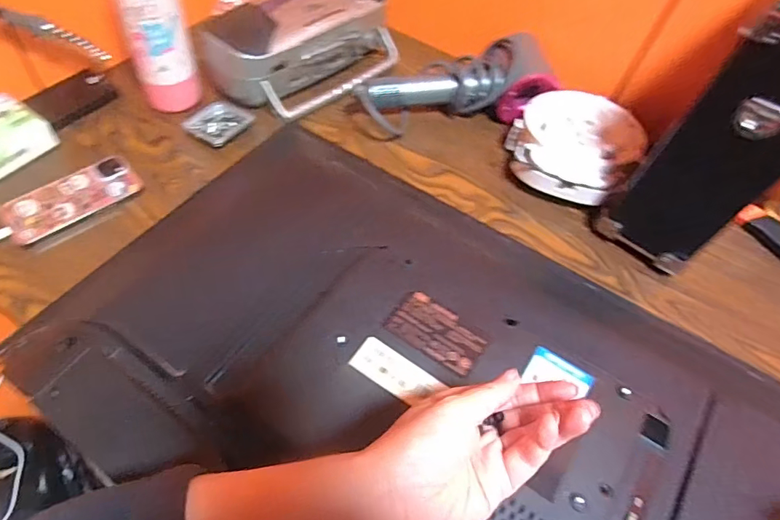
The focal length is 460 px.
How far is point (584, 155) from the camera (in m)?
0.51
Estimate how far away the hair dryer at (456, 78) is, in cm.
59.0
